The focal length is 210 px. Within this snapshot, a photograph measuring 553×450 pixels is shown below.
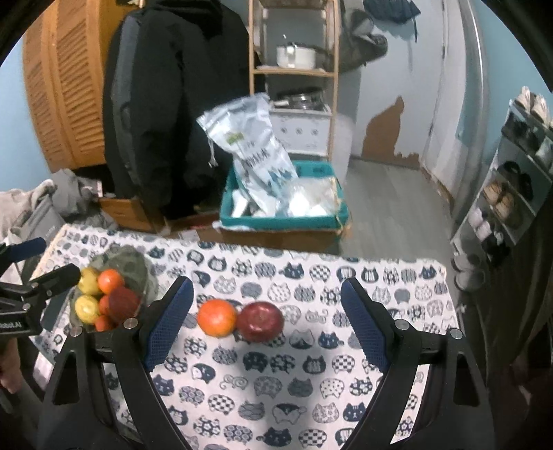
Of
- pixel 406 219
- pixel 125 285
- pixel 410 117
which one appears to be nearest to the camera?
pixel 125 285

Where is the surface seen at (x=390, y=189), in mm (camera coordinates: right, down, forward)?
(834, -231, 1263)

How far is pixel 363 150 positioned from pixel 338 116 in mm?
703

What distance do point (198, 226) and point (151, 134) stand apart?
448mm

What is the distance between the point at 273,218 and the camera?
21.67 inches

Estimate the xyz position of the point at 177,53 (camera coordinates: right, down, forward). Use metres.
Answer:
(-0.260, -0.491, 0.427)

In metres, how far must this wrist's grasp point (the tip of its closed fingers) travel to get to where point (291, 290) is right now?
0.272

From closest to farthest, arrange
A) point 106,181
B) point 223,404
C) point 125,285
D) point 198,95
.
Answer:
point 223,404 → point 125,285 → point 198,95 → point 106,181

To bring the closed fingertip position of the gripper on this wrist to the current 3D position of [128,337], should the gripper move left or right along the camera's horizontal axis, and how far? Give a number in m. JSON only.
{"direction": "left", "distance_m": 0.055}

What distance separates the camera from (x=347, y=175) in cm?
138.6

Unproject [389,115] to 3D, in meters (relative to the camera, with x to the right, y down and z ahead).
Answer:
(0.909, -0.808, 1.257)

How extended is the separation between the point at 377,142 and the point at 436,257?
99.4 cm

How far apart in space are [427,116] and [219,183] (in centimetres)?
164.5

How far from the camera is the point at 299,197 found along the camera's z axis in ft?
1.929

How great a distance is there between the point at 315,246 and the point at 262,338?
1.262 ft

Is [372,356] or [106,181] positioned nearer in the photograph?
[372,356]

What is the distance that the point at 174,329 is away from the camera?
0.086 metres

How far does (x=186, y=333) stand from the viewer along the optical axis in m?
0.315

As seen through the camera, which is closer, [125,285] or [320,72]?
[125,285]

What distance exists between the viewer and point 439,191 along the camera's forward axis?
125.2cm

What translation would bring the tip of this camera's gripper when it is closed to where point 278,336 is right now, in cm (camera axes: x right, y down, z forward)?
(1.7, 15.6, 20.1)

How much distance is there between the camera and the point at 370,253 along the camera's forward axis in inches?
35.73

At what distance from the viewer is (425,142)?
131.5 cm

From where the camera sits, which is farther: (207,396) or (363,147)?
(363,147)

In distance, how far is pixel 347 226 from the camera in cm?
59.1

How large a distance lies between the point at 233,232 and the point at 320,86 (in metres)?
0.759

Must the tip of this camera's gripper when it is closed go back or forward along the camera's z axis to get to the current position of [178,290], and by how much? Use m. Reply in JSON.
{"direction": "back", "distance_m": 0.032}
